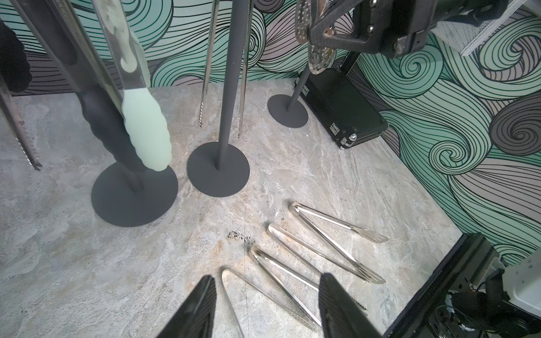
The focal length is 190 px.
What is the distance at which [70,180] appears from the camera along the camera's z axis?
341 mm

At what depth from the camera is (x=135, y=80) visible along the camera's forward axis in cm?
15.1

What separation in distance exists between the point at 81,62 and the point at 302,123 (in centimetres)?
54.2

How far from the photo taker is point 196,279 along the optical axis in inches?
12.77

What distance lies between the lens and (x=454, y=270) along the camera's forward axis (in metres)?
0.49

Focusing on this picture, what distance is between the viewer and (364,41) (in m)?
0.21

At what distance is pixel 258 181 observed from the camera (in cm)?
45.7

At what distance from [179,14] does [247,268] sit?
21.42 inches

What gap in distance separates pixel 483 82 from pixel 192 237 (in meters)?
0.83

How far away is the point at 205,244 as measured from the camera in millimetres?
356

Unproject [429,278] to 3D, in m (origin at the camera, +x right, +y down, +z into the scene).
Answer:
(0.394, 0.240, 0.458)

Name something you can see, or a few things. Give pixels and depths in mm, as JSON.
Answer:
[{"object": "black case", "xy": [342, 111], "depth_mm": 609}]

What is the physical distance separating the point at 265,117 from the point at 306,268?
1.311ft

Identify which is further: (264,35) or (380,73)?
(380,73)

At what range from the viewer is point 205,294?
7.7 cm

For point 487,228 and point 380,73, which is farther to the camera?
point 380,73

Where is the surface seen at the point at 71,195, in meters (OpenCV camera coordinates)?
(-0.343, 0.037, 0.331)

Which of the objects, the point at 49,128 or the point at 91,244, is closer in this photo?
the point at 91,244
